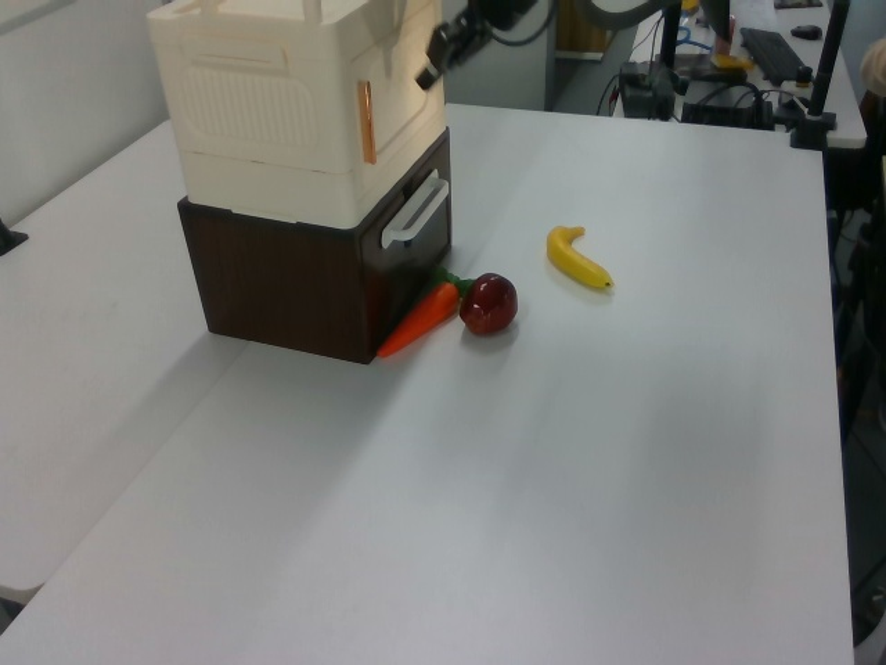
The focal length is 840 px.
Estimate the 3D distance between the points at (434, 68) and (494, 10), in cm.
11.6
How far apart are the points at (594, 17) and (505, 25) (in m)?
0.16
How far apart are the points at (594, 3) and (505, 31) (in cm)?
17.6
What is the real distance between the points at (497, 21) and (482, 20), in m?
0.02
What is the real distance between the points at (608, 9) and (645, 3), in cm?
3.6
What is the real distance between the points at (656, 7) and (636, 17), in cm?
2.1
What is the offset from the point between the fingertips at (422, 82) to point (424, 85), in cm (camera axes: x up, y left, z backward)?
-0.7, -0.2, 1.3
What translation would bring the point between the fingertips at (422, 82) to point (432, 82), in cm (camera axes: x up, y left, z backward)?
-0.4, -1.2, 1.4
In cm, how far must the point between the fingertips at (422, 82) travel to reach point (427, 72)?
2.5
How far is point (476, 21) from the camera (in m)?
0.98
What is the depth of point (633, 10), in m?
0.83
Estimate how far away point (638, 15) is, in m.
0.83
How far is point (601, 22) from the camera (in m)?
0.85
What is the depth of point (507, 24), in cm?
97.7
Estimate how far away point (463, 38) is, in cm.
99.2
